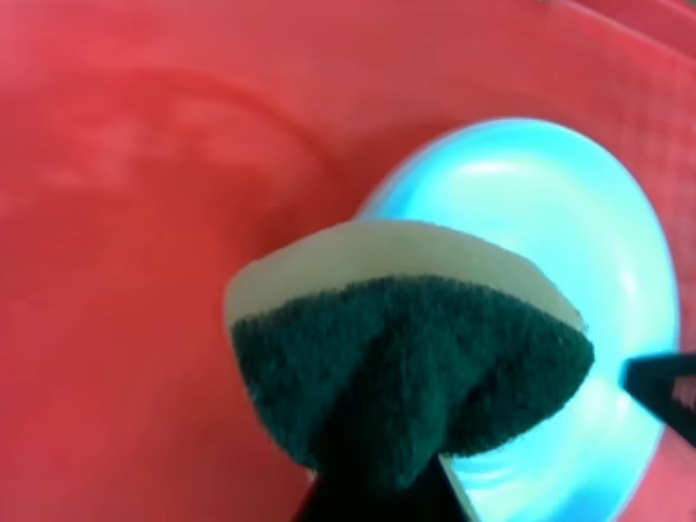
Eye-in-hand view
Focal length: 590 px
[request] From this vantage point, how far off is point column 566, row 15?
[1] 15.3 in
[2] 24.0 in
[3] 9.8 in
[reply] 3
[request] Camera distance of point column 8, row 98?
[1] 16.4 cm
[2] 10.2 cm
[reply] 1
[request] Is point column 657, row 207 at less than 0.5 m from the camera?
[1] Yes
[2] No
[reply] 1
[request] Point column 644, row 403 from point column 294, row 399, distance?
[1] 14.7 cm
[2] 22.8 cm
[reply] 2
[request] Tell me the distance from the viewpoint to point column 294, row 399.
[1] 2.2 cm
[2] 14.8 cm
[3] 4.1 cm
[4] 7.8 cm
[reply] 4
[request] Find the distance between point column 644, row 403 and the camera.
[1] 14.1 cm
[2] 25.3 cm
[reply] 2
